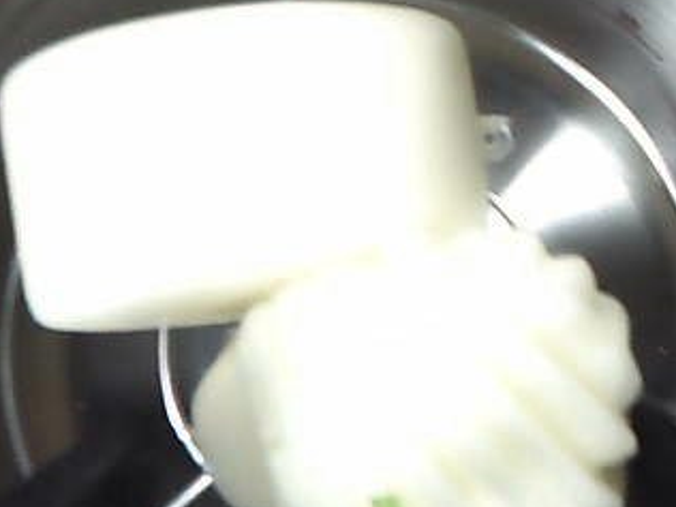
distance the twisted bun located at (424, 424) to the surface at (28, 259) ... 49 millimetres
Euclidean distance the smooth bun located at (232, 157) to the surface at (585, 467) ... 50 millimetres
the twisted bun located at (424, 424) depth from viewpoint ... 97 millimetres
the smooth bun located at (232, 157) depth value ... 106 millimetres
